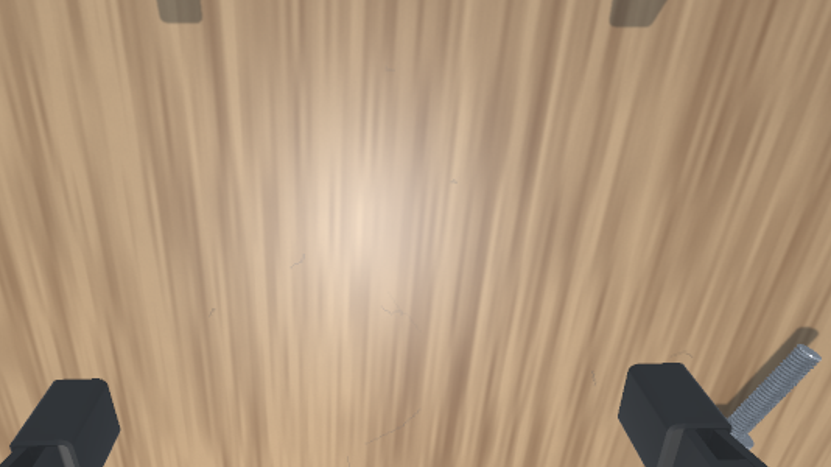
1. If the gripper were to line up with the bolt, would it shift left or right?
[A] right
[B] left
A
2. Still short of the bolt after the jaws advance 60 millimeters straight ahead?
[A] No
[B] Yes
B
